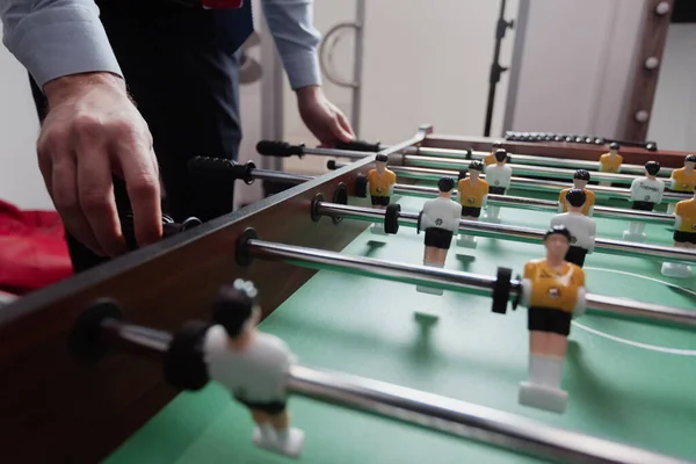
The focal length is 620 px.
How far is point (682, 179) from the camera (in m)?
1.100
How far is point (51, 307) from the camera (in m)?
0.460
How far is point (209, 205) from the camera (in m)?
1.371
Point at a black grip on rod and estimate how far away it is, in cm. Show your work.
Position in the image: (222, 168)
Opposite edges: (188, 165), (251, 172)
Apparent size = √((251 − 188)² + (172 − 165)²) = 63 px
Real size ≈ 10.0 cm
Depth = focal length × real size / apparent size = 620 × 10.0 / 63 = 98.4 cm
